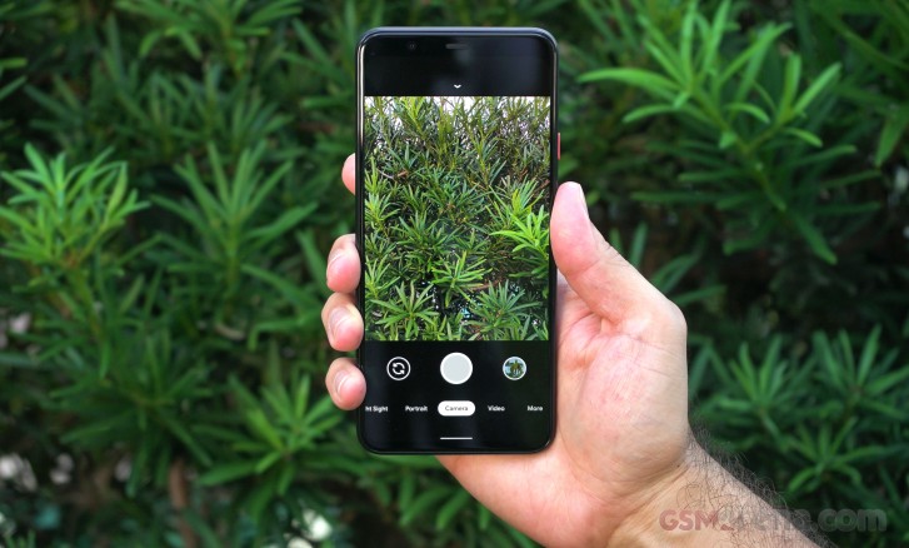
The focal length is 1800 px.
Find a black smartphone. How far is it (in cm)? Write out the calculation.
Position in the image: (458, 238)
Opposite edges: (458, 28), (458, 452)
Size in the image = 452 - 28 = 424 px
Physical size: about 15.9 cm
Depth = focal length * physical size / size in the image = 1800 * 15.9 / 424 = 67.5 cm
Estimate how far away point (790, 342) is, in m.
0.85
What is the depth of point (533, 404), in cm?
67.7
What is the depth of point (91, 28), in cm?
85.5
